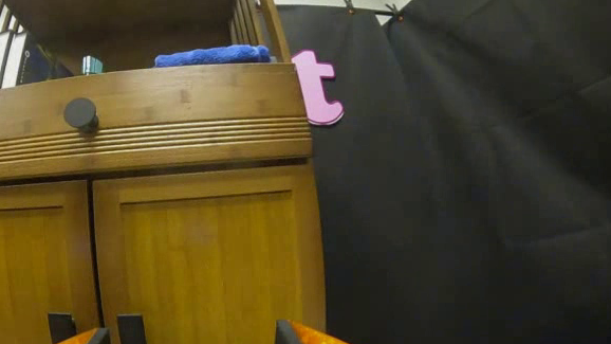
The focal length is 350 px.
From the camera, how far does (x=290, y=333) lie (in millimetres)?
134

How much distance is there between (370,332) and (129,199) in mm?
949

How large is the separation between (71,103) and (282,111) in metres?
0.267

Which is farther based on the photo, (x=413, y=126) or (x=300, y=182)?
(x=413, y=126)

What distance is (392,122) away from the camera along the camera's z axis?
1141mm

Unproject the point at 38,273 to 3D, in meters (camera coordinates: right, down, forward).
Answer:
(-0.317, 0.147, 0.301)

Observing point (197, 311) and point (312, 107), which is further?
point (312, 107)

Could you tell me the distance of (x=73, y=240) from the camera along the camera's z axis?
327 mm

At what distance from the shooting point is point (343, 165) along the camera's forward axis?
106.3 centimetres

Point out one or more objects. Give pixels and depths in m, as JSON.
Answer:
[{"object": "shoe cabinet", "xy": [121, 217], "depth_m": 0.353}]

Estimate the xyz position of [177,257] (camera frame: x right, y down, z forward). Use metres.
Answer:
(-0.147, 0.116, 0.365)

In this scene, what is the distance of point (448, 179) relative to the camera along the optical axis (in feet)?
3.520

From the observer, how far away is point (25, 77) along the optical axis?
0.407 metres

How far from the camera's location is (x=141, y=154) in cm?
36.4

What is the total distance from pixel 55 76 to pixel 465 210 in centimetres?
118.4

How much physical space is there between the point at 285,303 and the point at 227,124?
0.263m

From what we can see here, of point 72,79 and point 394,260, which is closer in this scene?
point 72,79

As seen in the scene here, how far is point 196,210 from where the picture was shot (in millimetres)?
383
